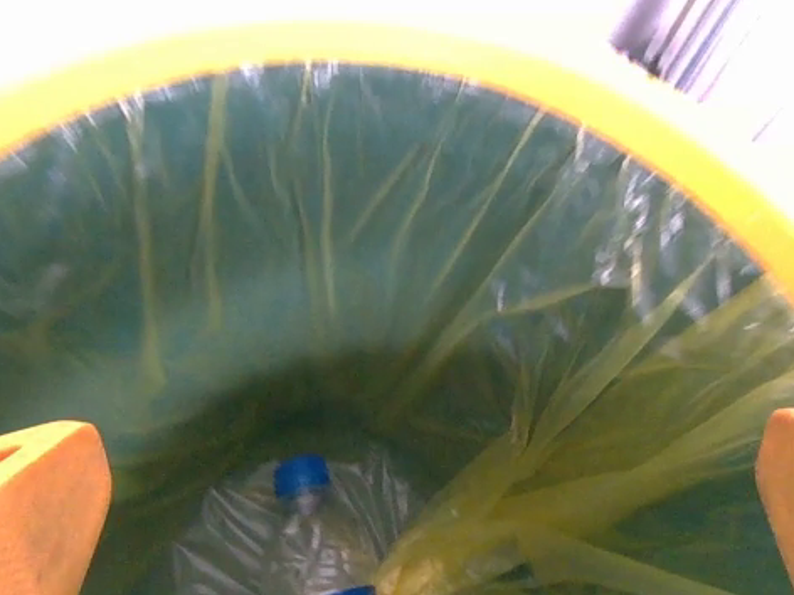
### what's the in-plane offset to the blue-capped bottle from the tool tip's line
left: 5.7 cm, then down: 26.1 cm

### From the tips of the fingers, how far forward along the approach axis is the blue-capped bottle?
16.6 cm

